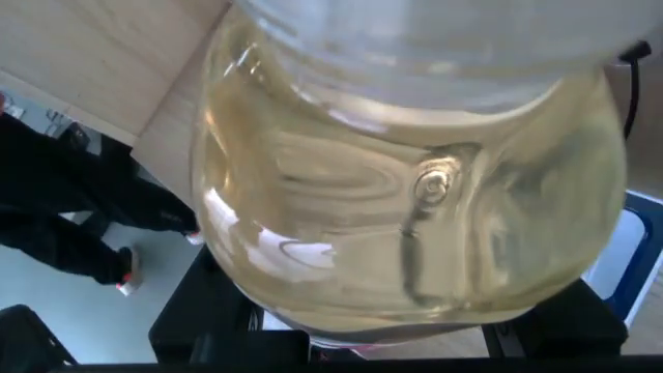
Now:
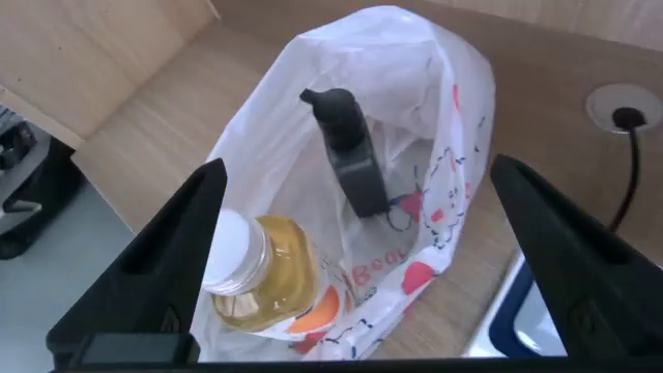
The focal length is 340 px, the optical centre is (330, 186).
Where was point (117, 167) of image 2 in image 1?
[170, 157]
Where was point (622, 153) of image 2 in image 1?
[624, 86]
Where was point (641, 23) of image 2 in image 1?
out of view
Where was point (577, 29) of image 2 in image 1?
out of view
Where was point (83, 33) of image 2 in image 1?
[119, 43]
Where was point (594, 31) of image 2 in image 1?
out of view
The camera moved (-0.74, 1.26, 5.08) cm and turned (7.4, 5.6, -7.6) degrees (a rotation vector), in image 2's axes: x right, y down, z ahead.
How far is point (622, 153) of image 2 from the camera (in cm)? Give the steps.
In image 1: (624, 86)
Lens distortion: small
With the camera's turn undone = (624, 86) rotated by (-7.4, -5.6, 7.6) degrees = (572, 171)
Shift in x = 572 - 622 = -50 px
Pixels from centre = 572 - 330 = 242 px
Depth = (focal length · move right - pixels from centre · move ahead) / shift = (340 · (-0.74) - 242 · 5.08) / (-50) = (-251.6 - 1229.36) / (-50) = -1480.96 / (-50) = 29.6 cm
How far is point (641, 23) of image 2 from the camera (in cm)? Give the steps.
In image 1: out of view, so can't triangulate
Depth by eye ≈ 32.2 cm
